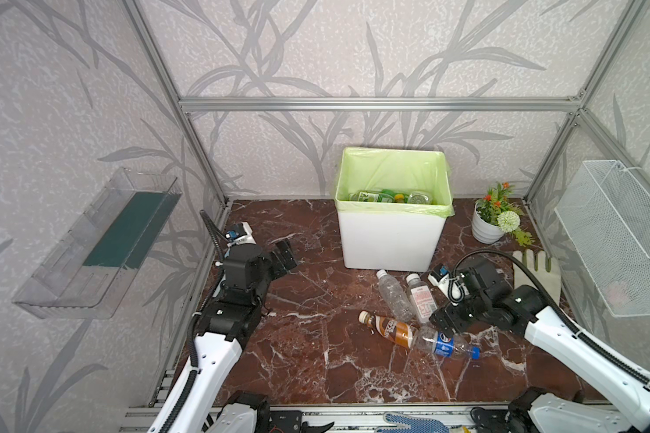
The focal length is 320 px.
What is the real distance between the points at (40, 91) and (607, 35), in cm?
127.7
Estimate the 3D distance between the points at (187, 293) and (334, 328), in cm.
50.2
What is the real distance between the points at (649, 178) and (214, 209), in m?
1.336
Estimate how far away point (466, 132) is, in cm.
107.7
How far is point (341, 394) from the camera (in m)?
0.802
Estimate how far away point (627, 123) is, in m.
0.834
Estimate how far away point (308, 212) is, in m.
1.215
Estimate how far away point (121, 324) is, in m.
0.769
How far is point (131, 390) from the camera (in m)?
0.788
